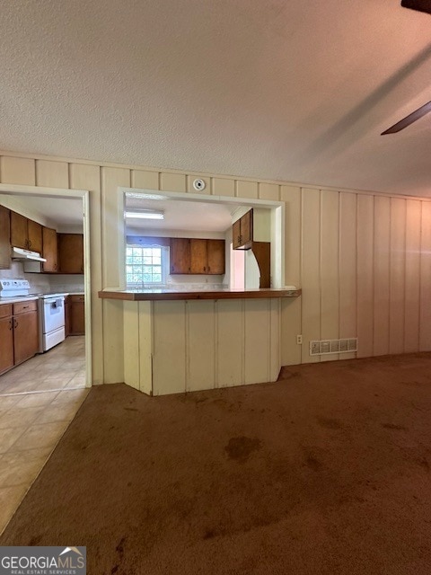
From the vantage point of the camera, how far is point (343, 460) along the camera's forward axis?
4.52 ft

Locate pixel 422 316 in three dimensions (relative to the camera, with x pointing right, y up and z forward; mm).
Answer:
(3179, -448, 3447)

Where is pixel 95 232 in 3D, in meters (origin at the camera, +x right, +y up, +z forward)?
(-1.29, 0.59, 2.41)

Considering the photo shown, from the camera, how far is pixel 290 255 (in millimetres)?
2947

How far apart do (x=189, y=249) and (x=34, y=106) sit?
3.87 meters

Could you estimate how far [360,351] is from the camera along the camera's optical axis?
3186 millimetres

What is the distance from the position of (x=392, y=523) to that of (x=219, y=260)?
491 cm

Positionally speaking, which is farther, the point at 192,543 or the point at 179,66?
the point at 179,66

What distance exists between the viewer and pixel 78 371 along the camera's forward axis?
2.90 meters

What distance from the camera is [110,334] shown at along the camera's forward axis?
96.6 inches

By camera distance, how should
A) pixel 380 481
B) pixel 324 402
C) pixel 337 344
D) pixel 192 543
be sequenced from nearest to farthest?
pixel 192 543, pixel 380 481, pixel 324 402, pixel 337 344

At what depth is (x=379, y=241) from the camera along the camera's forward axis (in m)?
3.27

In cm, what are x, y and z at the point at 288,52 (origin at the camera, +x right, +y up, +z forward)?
(40, 128, 123)

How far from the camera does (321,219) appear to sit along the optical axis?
304cm

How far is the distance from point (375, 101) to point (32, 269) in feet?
17.5

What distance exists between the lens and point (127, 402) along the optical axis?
2.09 m

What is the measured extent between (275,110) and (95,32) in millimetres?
1157

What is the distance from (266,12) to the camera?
104 cm

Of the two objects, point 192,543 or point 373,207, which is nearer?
point 192,543

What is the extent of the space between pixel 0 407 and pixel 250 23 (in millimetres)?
3310

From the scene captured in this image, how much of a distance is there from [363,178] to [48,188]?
358cm

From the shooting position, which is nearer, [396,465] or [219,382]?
[396,465]

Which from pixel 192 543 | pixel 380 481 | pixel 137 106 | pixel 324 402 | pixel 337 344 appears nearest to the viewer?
pixel 192 543
